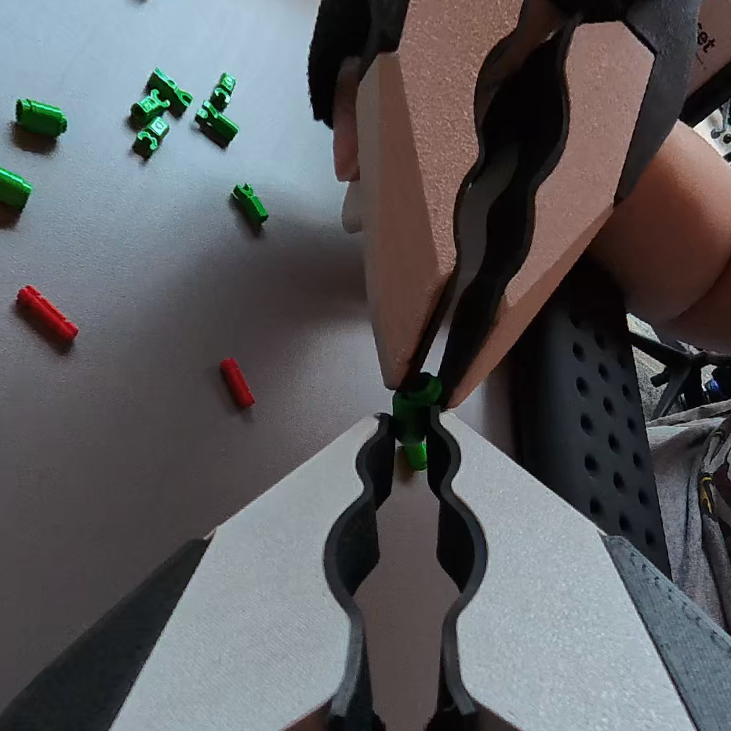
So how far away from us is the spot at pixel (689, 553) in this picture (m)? 0.318
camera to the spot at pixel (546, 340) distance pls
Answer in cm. 29.8
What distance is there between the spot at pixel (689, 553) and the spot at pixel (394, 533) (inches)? 8.1
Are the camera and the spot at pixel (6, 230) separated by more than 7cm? Yes.
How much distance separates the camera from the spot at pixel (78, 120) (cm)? 21.2
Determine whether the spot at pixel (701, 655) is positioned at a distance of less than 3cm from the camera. No.
